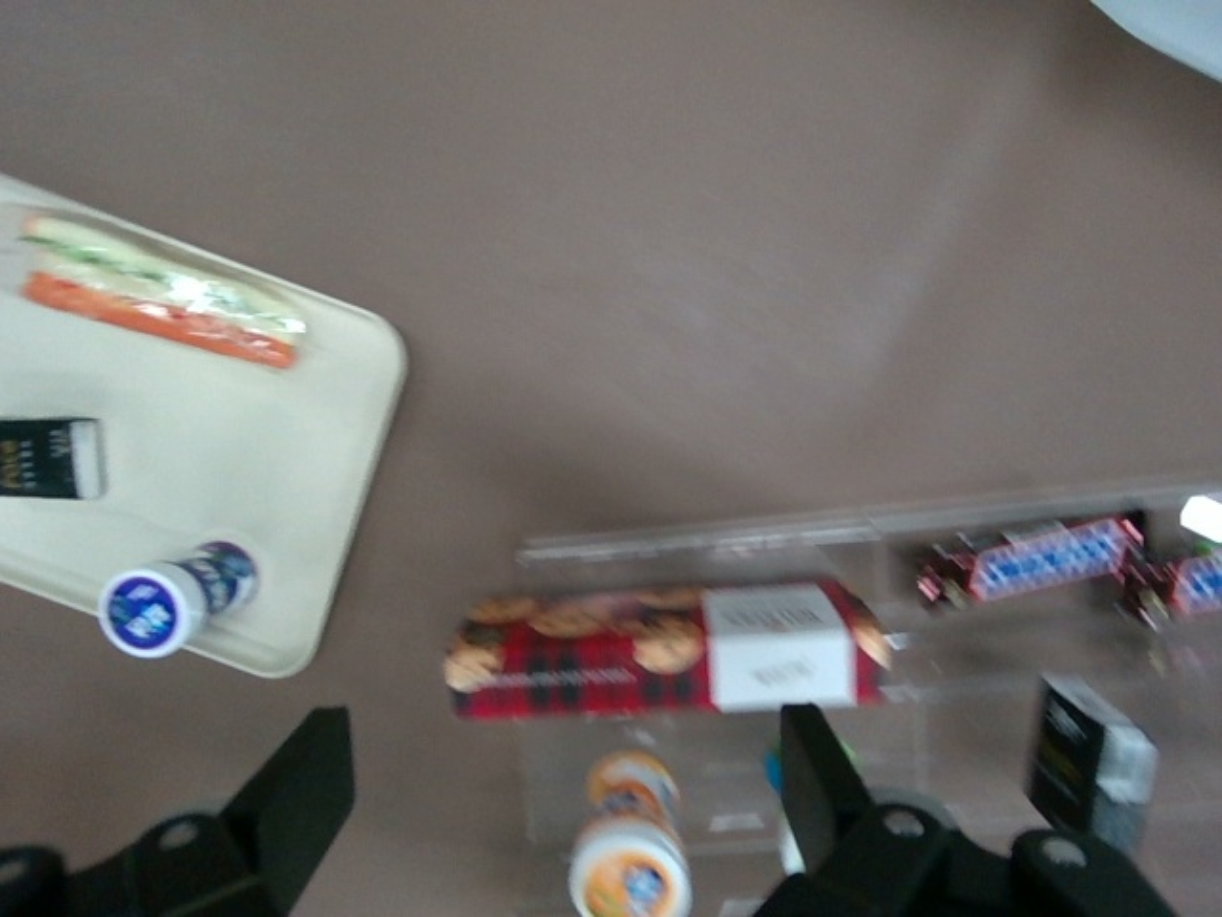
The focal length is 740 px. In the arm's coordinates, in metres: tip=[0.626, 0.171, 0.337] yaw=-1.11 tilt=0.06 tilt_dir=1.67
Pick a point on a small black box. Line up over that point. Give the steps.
Small black box: pixel (1093, 759)
Where the gripper would land: (635, 483)
Offset right in the image ~ 0.231 m
Offset up in the image ~ -0.124 m
Image right, in the arm's axes = (cos(yaw), sin(yaw)) = (cos(-1.11), sin(-1.11)) = (0.445, -0.896)
Image up, in the arm's axes = (-sin(yaw), cos(yaw)) = (0.896, 0.445)
Move = offset right * image right + offset up * image up = 0.231 * (0.445, -0.896) + (-0.124) * (0.896, 0.445) = (-0.008, -0.262) m
Target = tip + move = (0.626, 0.171) + (-0.008, -0.262) = (0.618, -0.091) m
Distance to move = sqrt((-0.008)**2 + (-0.262)**2) = 0.262 m
Already lined up (within 0.02 m)? 0.262 >= 0.02, so no
